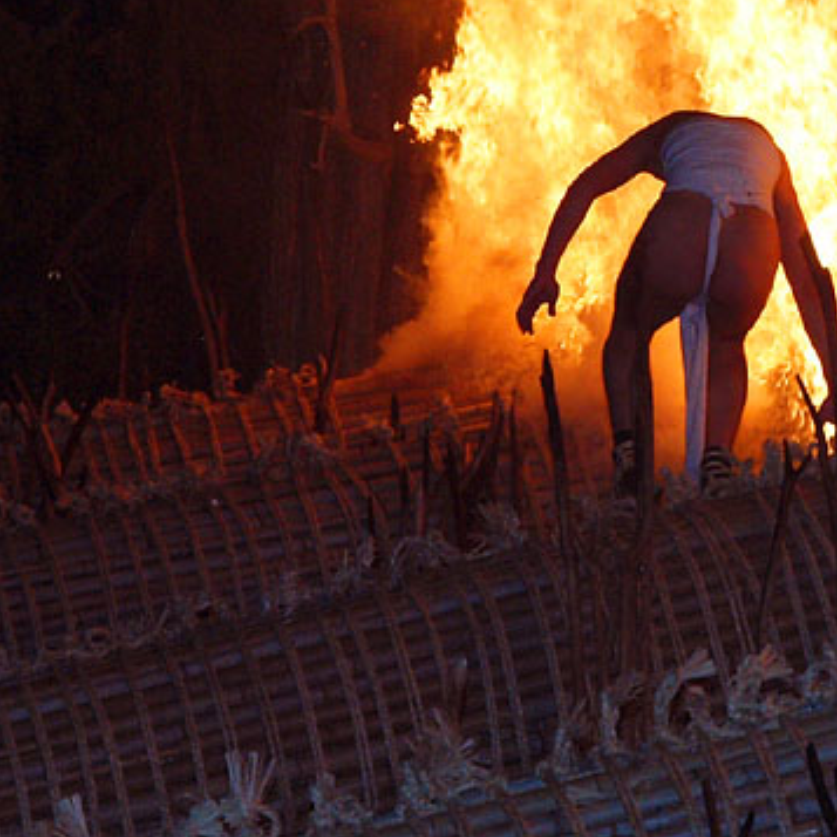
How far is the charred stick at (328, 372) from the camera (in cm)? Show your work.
Edges: (337, 307), (324, 435)
Real size ≈ 30.9 cm
Size in the image = √((337 - 324)² + (435 - 307)²) = 129 px
Focal length ≈ 5110 px
Depth = focal length · real size / size in the image = 5110 · 30.9 / 129 = 1224.0 cm
